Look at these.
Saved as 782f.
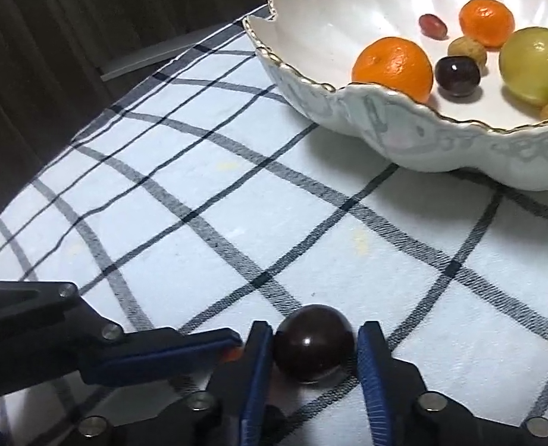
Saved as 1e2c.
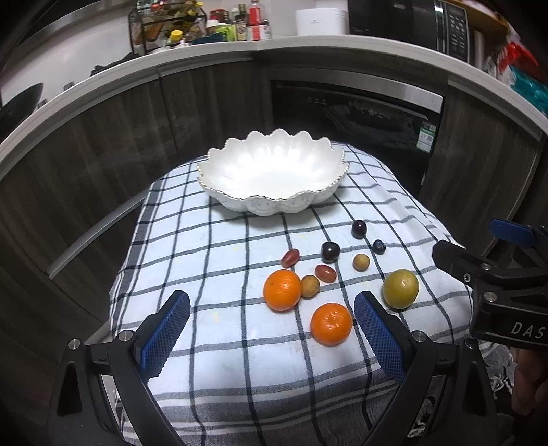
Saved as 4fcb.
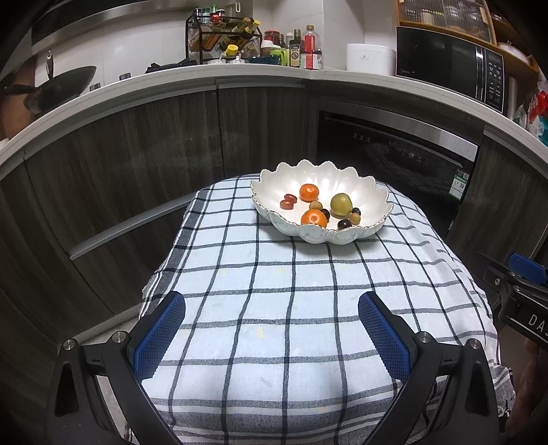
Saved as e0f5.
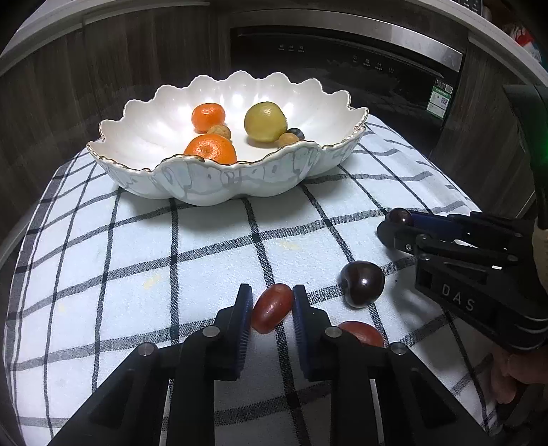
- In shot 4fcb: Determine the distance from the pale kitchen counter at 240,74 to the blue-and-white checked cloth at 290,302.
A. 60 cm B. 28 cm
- A.
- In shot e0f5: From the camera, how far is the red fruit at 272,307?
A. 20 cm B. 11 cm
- B.
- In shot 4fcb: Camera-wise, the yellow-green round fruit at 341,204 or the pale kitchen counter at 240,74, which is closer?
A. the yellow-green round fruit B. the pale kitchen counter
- A.
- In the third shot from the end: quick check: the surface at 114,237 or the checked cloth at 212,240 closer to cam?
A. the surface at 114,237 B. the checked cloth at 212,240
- B.
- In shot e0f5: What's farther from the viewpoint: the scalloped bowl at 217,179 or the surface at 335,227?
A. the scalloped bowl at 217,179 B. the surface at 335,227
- B.
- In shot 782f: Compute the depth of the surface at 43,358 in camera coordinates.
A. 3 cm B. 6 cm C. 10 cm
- C.
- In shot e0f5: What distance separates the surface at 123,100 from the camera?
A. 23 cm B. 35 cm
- B.
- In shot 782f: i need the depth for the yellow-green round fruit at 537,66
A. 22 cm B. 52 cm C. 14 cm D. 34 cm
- C.
